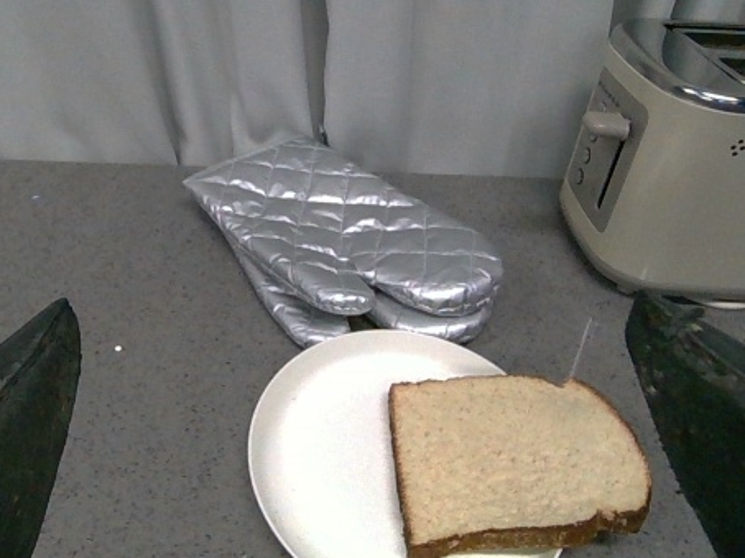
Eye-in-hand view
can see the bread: Yep.
